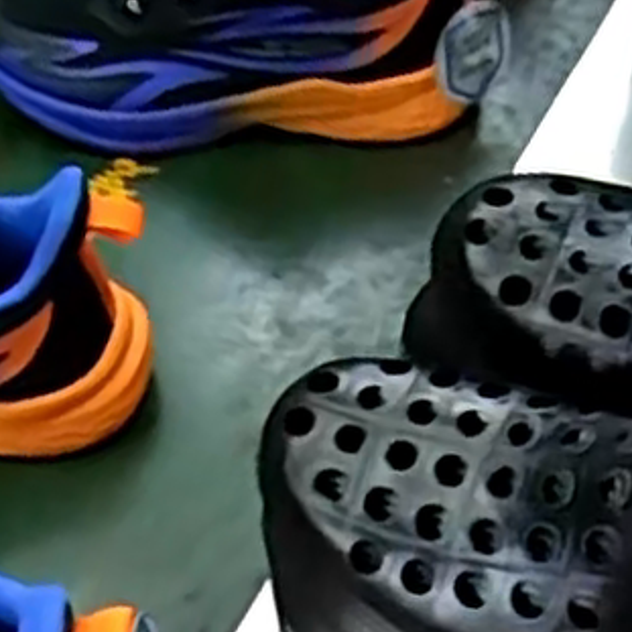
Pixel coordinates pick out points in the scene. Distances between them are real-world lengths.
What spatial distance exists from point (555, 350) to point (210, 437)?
217 millimetres

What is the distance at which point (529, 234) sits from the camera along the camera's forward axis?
433mm

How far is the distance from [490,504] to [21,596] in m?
0.153

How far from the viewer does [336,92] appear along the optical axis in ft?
2.205

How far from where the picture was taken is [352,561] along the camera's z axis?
15.35 inches

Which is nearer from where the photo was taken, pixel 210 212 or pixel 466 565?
pixel 466 565

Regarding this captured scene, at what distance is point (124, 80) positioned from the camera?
674mm

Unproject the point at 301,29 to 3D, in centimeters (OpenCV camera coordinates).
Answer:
(-0.7, -13.6, 65.0)

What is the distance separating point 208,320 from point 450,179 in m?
0.145

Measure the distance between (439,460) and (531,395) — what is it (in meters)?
0.035

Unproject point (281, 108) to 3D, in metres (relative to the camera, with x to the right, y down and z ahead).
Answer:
(-0.018, -0.104, 0.680)

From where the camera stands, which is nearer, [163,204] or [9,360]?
[9,360]

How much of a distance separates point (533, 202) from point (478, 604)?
0.138m

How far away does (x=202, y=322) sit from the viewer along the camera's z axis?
2.075 feet

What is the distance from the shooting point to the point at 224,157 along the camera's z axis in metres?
0.692

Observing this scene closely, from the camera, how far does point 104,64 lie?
674mm

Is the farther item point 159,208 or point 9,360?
point 159,208

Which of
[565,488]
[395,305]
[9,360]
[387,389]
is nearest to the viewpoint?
[565,488]

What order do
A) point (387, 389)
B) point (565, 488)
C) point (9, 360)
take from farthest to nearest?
point (9, 360) → point (387, 389) → point (565, 488)

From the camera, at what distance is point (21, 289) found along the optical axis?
0.501 metres

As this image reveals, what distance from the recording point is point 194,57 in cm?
66.2

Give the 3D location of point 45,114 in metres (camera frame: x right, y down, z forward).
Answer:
(-0.139, -0.103, 0.689)

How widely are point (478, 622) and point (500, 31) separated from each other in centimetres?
38.2
